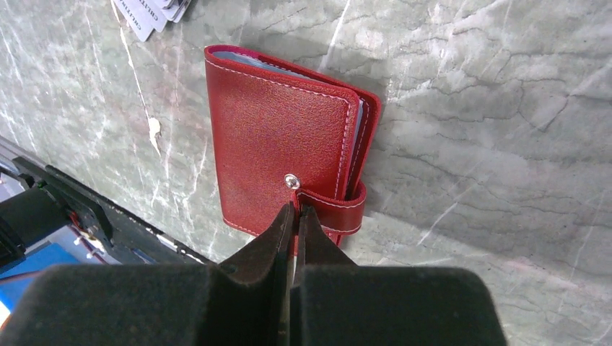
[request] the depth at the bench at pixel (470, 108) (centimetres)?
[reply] Around 10.5 centimetres
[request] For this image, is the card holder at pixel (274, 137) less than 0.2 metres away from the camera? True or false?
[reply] True
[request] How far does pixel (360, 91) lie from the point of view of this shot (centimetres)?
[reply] Around 11.8 centimetres
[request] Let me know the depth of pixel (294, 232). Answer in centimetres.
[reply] Around 11.5 centimetres
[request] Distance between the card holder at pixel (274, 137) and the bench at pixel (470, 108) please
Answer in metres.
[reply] Around 0.077 metres
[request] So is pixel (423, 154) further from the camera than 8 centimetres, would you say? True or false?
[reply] True
